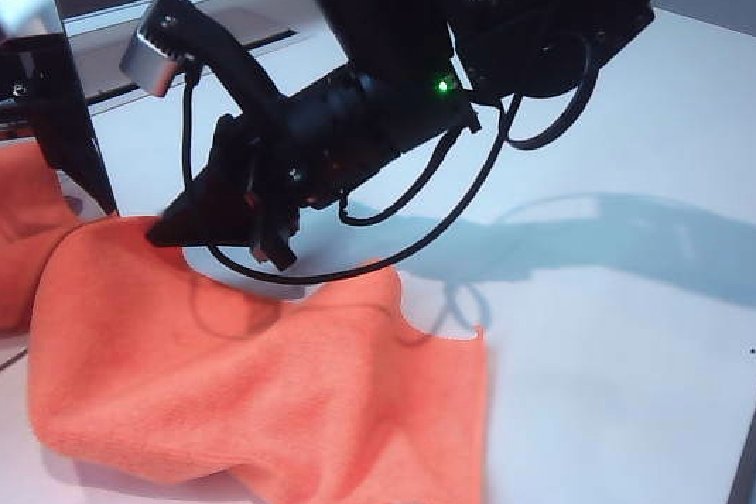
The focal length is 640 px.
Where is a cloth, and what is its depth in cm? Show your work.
Pixel: (173, 377)
Edge pixels: (31, 328), (483, 424)
Size in the image = sqrt((483 - 31)^2 + (424 - 328)^2) = 462 px
Physical size ≈ 22.8 cm
Depth = focal length * physical size / size in the image = 640 * 22.8 / 462 = 31.6 cm
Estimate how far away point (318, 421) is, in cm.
29.2
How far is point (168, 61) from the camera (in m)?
0.305
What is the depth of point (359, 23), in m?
0.293
